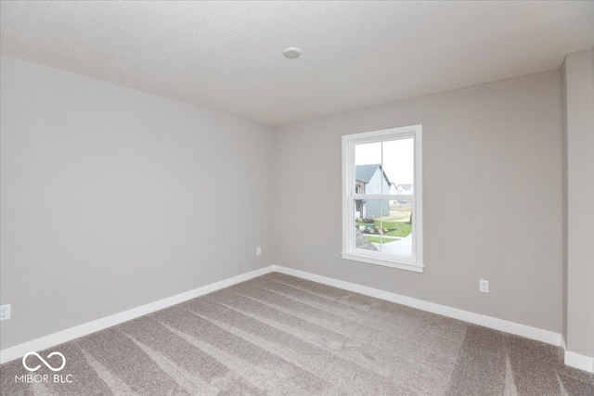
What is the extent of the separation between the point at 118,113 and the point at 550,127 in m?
4.09

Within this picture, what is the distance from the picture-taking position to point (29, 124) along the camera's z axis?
2.30 m

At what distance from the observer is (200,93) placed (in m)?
3.05

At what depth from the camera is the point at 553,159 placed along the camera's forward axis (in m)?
2.45

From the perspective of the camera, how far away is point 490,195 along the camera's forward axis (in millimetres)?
2750

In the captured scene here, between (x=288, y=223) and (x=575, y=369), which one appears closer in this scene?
(x=575, y=369)

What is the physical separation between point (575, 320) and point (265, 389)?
2.40 meters

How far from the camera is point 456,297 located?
116 inches

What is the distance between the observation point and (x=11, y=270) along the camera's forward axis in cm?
222

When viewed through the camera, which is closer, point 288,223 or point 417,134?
point 417,134

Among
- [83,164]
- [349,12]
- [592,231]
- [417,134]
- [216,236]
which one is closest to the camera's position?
[349,12]

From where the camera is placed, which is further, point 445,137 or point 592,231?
point 445,137

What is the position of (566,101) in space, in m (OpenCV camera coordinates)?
(2.13, -0.76, 2.19)

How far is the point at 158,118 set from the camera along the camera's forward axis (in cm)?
314

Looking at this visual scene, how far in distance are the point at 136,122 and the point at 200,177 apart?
937mm

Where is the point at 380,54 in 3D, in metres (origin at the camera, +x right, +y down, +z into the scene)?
(0.66, -1.14, 2.20)

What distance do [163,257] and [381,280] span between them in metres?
2.65

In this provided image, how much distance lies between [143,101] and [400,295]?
12.0 ft

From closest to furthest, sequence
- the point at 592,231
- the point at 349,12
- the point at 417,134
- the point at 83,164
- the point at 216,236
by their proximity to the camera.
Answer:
1. the point at 349,12
2. the point at 592,231
3. the point at 83,164
4. the point at 417,134
5. the point at 216,236

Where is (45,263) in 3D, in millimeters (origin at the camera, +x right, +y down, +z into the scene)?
(-2162, 567, 2389)

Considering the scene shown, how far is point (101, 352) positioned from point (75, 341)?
387 mm

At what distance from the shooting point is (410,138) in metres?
3.30

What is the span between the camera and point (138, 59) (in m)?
2.28
